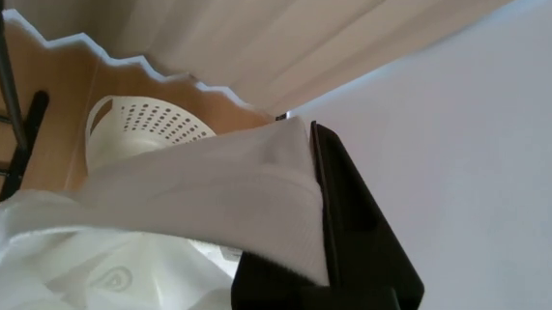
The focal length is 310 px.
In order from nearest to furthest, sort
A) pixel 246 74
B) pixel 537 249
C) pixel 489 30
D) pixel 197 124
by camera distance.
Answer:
1. pixel 537 249
2. pixel 489 30
3. pixel 197 124
4. pixel 246 74

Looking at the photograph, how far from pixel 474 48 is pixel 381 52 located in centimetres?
28.1

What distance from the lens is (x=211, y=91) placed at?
1.486m

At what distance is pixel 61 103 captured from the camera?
3.680 ft

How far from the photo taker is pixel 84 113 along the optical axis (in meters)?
1.156

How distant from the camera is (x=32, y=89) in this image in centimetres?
108.2

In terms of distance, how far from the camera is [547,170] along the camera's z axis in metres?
0.688

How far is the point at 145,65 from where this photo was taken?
4.262ft

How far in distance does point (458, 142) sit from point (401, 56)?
370 mm

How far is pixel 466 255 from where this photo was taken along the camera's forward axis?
2.602 ft

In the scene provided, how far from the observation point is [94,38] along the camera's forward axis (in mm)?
1147

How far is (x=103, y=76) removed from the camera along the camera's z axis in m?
1.225

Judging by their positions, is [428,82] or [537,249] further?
[428,82]

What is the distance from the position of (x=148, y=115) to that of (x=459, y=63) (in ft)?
3.258

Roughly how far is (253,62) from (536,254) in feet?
3.332

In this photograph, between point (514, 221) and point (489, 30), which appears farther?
point (489, 30)

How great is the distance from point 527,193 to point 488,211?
0.306 ft

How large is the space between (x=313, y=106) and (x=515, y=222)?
880 mm

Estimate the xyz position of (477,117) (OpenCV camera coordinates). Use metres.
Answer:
(0.544, -0.102, 0.832)

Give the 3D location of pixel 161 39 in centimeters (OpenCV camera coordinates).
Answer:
(-40.4, -41.3, 112.6)

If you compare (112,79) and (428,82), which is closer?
(428,82)

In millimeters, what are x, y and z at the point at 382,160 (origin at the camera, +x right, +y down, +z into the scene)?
(361, 20, 1058)

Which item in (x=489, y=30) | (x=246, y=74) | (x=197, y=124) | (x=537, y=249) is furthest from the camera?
(x=246, y=74)
